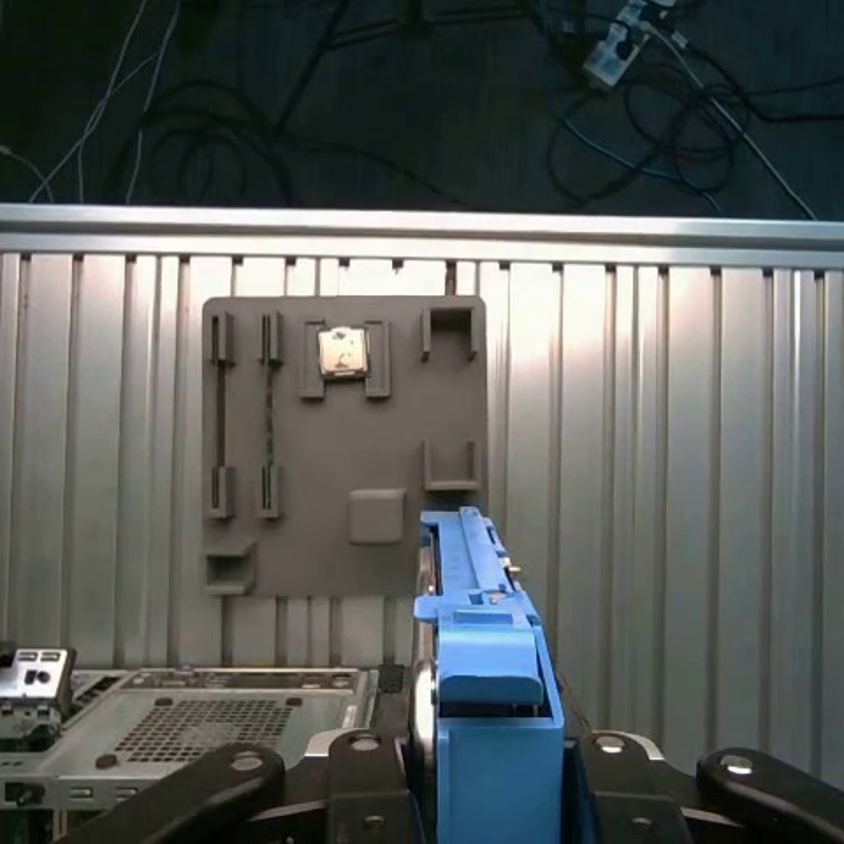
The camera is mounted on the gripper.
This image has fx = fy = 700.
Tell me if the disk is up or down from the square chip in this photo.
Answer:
Down.
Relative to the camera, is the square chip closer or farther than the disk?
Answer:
Farther.
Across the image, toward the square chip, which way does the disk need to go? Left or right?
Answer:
Left.
